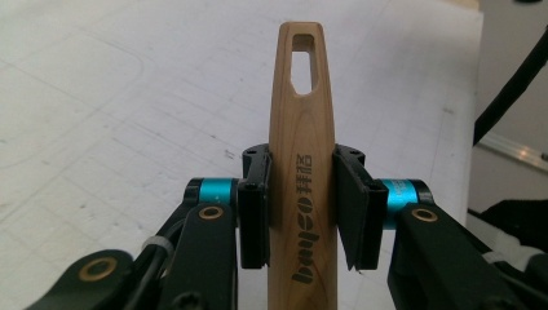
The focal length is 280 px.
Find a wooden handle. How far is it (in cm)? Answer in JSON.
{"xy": [301, 144], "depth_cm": 8.2}
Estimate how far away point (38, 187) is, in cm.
17.6
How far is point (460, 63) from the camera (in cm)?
30.6
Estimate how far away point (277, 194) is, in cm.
8.7
